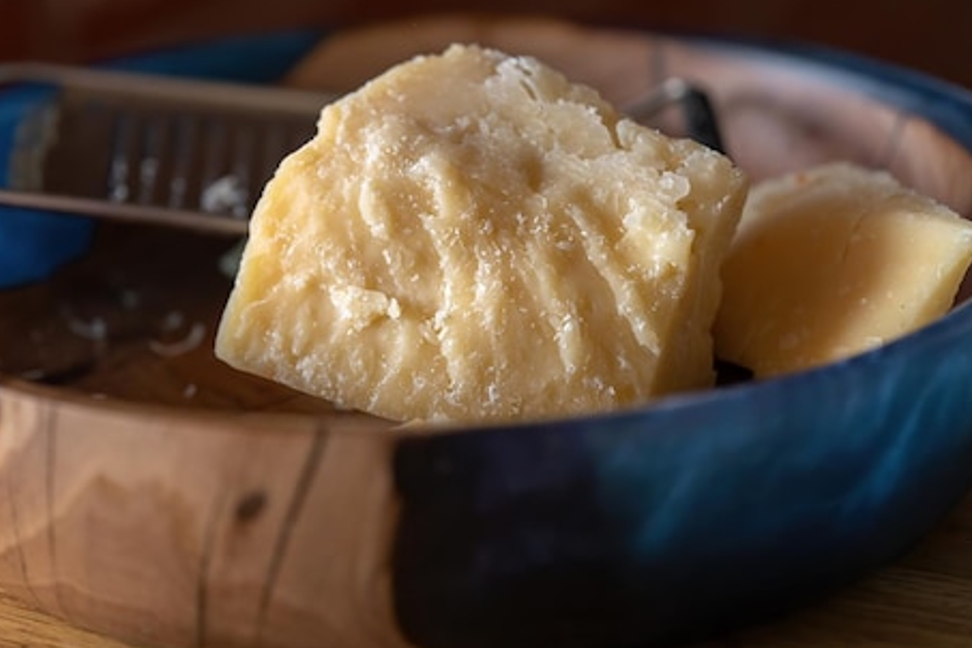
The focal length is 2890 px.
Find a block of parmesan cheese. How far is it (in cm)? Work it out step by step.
Pixel: (481, 252)
Edges: (241, 264), (730, 234)
Span in pixels = √((730 - 241)² + (264 - 234)²) = 490 px
Actual span ≈ 9.3 cm
Depth = focal length × actual span / span in pixels = 2890 × 9.3 / 490 = 54.9 cm
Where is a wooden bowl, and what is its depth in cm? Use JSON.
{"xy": [425, 516], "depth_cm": 48.0}
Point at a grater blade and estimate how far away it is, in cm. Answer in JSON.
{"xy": [170, 142], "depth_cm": 69.2}
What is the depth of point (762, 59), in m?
0.69
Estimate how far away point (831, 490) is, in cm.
50.2
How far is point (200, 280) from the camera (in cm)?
67.7
